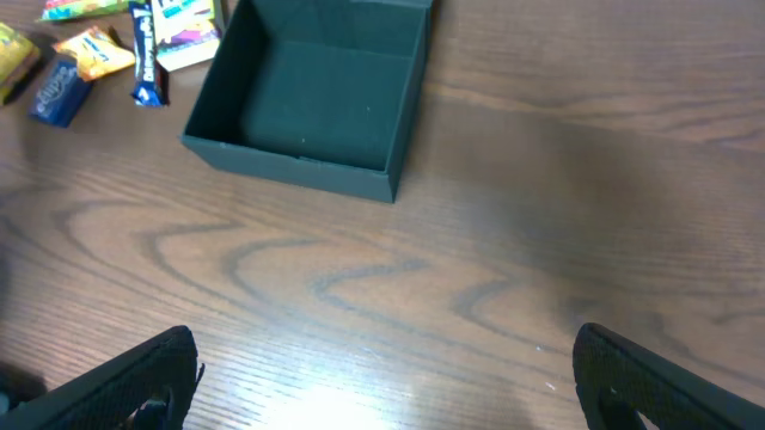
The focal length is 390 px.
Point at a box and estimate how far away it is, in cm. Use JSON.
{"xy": [301, 121], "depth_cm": 43.5}
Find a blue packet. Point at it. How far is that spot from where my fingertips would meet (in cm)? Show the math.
Where the fingertips would meet: pixel (378, 355), depth ≈ 9.5 cm
Blue packet: pixel (62, 93), depth ≈ 44.7 cm
Forward = object depth − fingertip depth = 44.7 − 9.5 = 35.2 cm
Right of the fingertips ≈ -36.8 cm
Down from the fingertips ≈ -17.4 cm
Total distance = √(forward² + right² + down²) = √(35.2² + (-36.8)² + (-17.4)²) = 53.8 cm
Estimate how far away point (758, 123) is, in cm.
39.2
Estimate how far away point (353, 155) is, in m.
0.418
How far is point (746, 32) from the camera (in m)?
0.422
